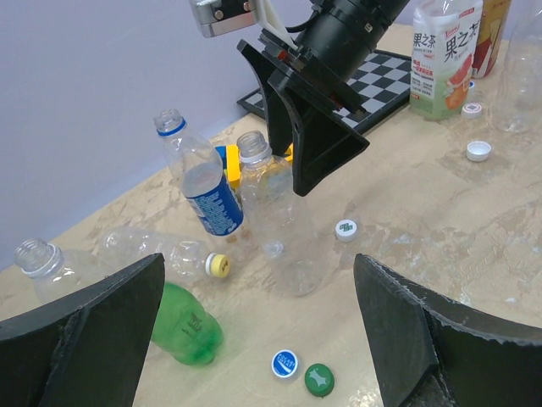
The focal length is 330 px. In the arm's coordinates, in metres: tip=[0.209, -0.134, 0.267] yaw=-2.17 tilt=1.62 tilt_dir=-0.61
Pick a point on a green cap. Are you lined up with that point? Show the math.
Green cap: pixel (318, 377)
Spot straight below the gripper: (335, 405)
Error right in the picture ≈ -0.012 m
Error up in the picture ≈ 0.023 m
Picture right, in the arm's axes = (cos(yaw), sin(yaw)) = (cos(-2.17), sin(-2.17)) = (-0.564, -0.826)
Picture up, in the arm's axes = (-sin(yaw), cos(yaw)) = (0.826, -0.564)
Move = error right * picture right + error up * picture up = -0.012 * (-0.564, -0.826) + 0.023 * (0.826, -0.564) = (0.026, -0.003) m
New position = tip + move = (0.209, -0.134) + (0.026, -0.003) = (0.235, -0.137) m
Distance to move = sqrt(0.026^2 + (-0.003)^2) = 0.026 m
Lined up (within 0.02 m)? 0.026 >= 0.02, so no
